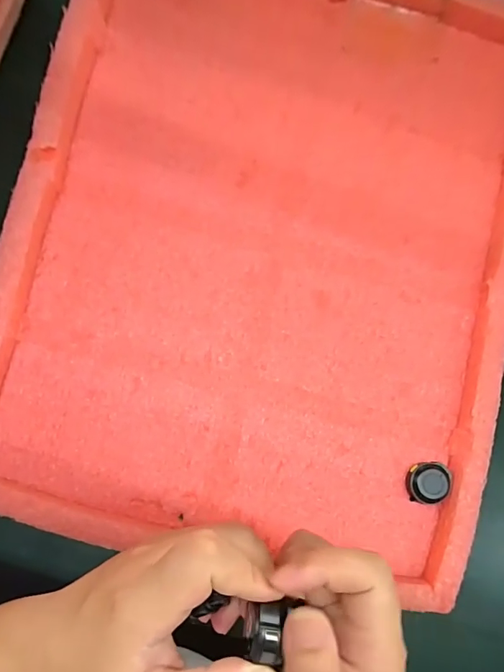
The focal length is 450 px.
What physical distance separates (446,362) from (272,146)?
0.685 ft

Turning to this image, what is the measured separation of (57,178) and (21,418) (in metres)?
0.169

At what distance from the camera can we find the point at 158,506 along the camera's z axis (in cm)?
29.7

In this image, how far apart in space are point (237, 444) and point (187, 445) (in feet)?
0.118

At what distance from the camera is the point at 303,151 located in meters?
0.379

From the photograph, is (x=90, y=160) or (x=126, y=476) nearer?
(x=126, y=476)

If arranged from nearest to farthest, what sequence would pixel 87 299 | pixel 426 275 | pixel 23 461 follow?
1. pixel 23 461
2. pixel 87 299
3. pixel 426 275

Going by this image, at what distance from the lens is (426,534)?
31.1 cm

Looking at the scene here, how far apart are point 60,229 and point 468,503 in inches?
13.74

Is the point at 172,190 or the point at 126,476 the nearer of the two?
the point at 126,476

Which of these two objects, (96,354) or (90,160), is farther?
(90,160)

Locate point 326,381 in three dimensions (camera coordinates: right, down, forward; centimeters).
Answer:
(5.5, 3.7, 33.5)

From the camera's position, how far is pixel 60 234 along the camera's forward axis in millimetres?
341

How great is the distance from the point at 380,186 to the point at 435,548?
0.273 m

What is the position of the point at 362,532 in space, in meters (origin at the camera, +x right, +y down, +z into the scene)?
(0.079, 0.143, 0.306)

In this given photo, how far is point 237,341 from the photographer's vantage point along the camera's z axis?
1.100 ft

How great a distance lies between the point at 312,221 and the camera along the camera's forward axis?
36.6 cm

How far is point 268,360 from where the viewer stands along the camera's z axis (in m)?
0.335

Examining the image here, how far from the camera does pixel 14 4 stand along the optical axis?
0.381 metres

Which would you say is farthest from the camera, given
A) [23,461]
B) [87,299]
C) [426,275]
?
[426,275]

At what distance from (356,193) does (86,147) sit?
0.203 meters

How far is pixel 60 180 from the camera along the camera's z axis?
343 millimetres

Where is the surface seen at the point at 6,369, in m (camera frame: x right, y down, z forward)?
(-0.171, 0.026, 0.308)
